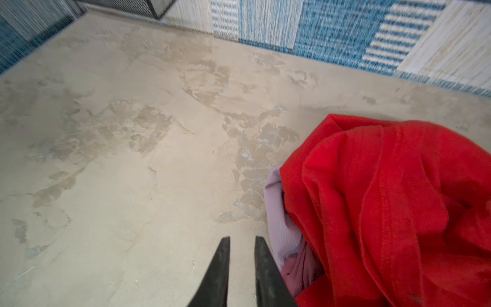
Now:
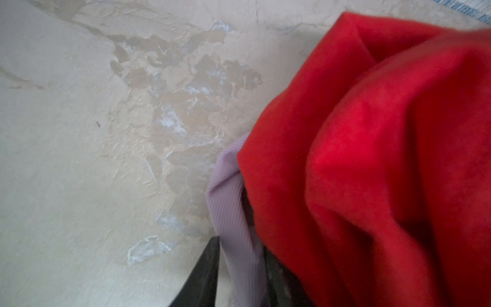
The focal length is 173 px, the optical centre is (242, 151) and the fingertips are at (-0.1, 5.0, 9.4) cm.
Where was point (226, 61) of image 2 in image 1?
[279, 126]
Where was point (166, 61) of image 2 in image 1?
[247, 125]
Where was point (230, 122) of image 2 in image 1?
[277, 159]
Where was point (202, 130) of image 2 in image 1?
[262, 161]
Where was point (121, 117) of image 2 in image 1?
[223, 150]
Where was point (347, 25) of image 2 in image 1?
[329, 118]
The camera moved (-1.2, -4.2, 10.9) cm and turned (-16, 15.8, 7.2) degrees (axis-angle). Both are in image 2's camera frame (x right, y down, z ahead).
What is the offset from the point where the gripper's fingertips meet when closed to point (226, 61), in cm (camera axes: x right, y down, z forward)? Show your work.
Match in image 1: (279, 126)
Lens distortion: small, but non-square pixels can throw off triangulation
Depth by eye ~ 16.2 cm
Right of the camera ~ -1.5 cm
Down from the camera ~ -7.9 cm
From the fingertips = (right, down, depth) - fingertips = (-1.5, -7.9, 16.2) - (-0.1, 5.0, 9.4) = (-1.4, -12.9, 6.8) cm
Between the fingers? no
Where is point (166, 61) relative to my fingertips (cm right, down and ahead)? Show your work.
Match in image 1: (247, 125)
Lens distortion: small
With the camera's turn undone = (247, 125) rotated by (16, -15.8, -7.2) degrees = (189, 73)
Disparity in x = 189 - 166 = 23 px
Pixels from centre = 189 - 242 = -53 px
Depth = (focal length * move right - pixels from centre * move ahead) / disparity = (173 * (-1.2) - (-53) * 10.9) / 23 = (-207.6 - (-577.7)) / 23 = 370.1 / 23 = 16.1 cm
Right of the camera ~ -7.1 cm
Down from the camera ~ -7.8 cm
From the fingertips = (right, down, depth) - fingertips = (-7.1, -7.8, 16.1) - (-0.1, 5.0, 9.4) = (-7.0, -12.8, 6.7) cm
Between the fingers? no
